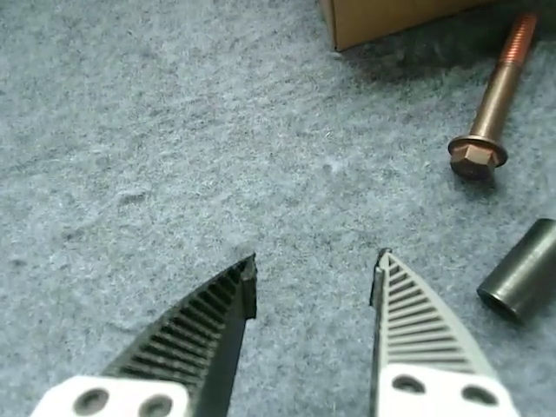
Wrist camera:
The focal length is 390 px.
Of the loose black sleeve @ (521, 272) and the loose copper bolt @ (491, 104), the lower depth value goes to the loose black sleeve.
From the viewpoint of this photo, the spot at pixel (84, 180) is 194mm away.
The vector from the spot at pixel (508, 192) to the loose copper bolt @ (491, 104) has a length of 34mm.
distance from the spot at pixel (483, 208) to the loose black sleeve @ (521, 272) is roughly 30mm
